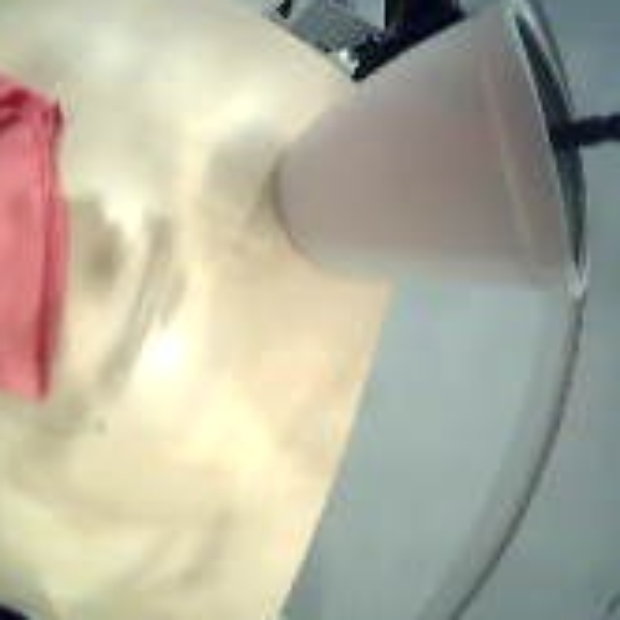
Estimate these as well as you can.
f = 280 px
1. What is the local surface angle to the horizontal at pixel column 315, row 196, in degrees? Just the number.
90
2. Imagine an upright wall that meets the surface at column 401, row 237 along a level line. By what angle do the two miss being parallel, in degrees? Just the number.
1
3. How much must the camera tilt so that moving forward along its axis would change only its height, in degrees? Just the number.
32
